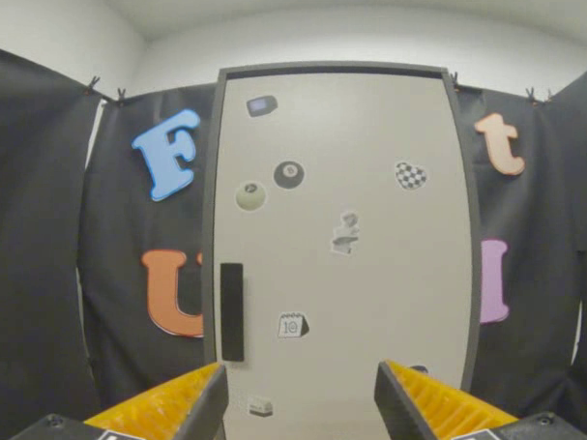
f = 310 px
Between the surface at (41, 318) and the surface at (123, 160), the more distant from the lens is the surface at (123, 160).
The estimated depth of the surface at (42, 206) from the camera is 820 mm.
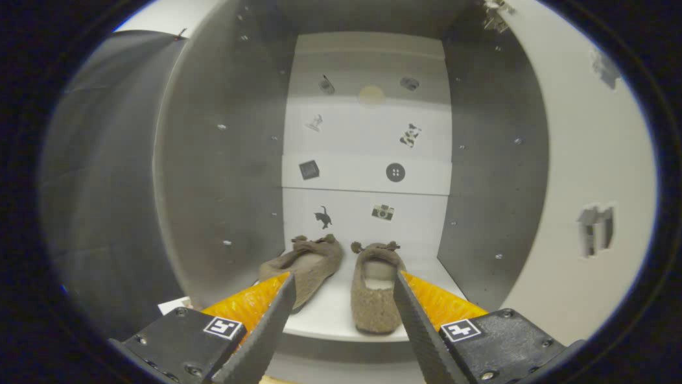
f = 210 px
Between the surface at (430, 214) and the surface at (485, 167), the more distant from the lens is the surface at (430, 214).
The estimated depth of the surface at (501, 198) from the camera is 208 mm.
